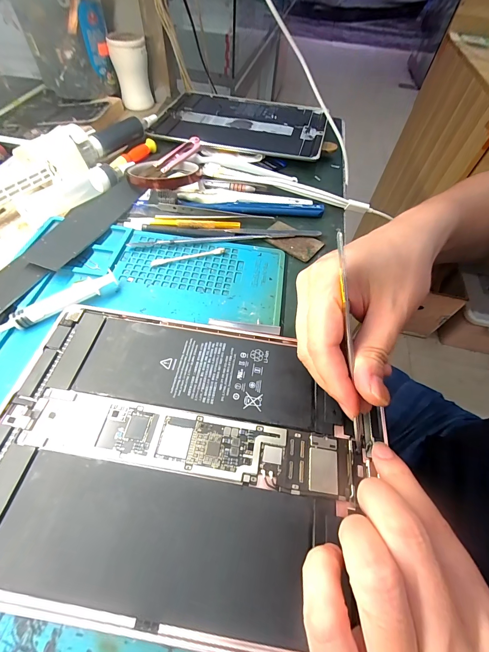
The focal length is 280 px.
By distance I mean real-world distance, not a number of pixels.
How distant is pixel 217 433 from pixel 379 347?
0.373 feet

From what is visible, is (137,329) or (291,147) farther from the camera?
(291,147)

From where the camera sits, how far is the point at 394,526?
0.117 meters

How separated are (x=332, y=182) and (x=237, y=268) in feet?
0.688

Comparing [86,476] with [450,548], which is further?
[86,476]

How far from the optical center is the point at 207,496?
6.43 inches

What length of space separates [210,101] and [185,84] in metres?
0.056

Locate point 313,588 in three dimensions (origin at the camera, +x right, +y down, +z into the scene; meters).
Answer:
(0.029, 0.108, 0.115)

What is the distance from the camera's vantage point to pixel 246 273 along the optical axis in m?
0.268

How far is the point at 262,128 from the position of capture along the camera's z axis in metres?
0.415

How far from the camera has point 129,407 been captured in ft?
0.622

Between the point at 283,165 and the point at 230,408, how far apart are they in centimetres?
34.2

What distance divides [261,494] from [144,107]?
1.962ft

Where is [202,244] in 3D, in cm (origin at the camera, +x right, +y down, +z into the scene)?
(-4.3, -8.3, 28.5)

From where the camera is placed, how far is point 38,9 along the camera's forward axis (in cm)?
35.4

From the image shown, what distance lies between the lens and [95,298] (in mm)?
238

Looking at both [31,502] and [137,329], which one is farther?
[137,329]

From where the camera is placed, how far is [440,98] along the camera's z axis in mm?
733

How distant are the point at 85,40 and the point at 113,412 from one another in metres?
0.514

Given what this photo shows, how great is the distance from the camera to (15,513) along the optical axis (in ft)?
0.505

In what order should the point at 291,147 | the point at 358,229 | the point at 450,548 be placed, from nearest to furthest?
the point at 450,548 → the point at 358,229 → the point at 291,147

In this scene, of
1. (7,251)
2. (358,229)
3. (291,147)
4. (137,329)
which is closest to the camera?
(137,329)

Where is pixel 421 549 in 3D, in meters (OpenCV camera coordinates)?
(0.070, 0.089, 0.111)
